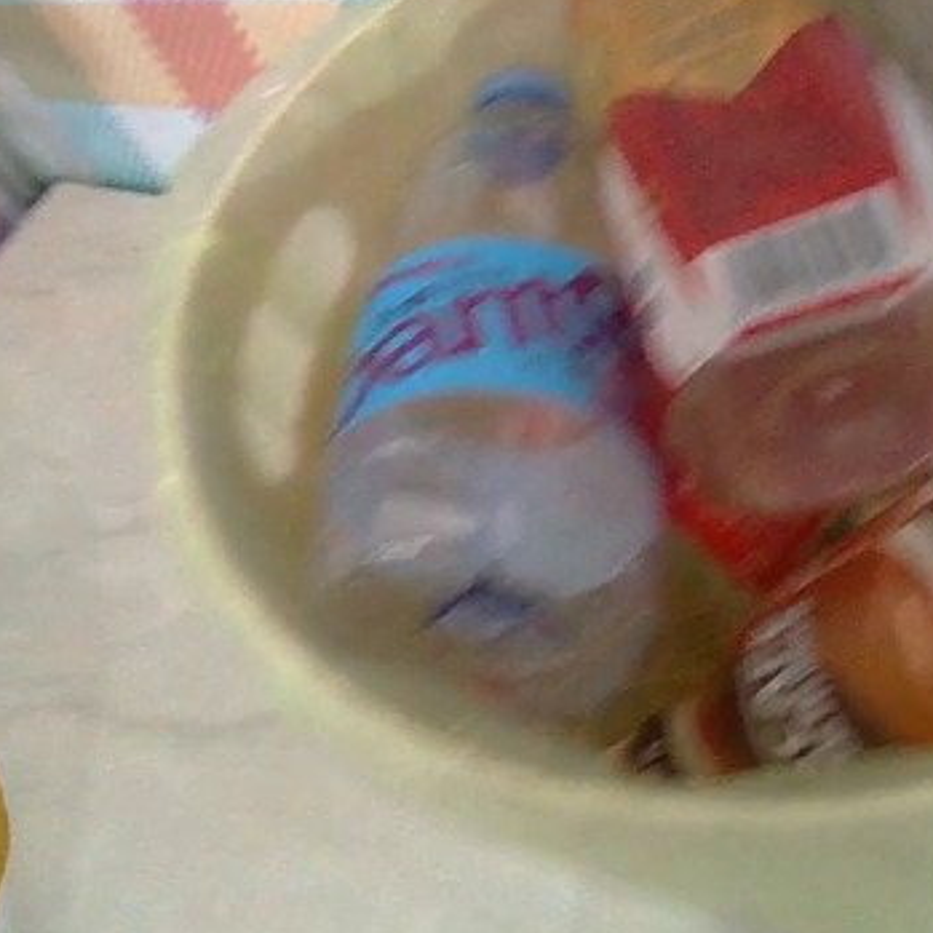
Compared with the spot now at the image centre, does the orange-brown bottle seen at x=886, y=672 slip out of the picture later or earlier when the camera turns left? earlier
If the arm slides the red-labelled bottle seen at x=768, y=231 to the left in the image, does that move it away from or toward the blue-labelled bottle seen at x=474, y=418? toward
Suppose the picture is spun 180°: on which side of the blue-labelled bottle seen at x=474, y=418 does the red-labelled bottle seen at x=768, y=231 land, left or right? left
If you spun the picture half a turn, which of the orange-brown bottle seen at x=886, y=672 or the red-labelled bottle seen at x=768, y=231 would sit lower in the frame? the red-labelled bottle
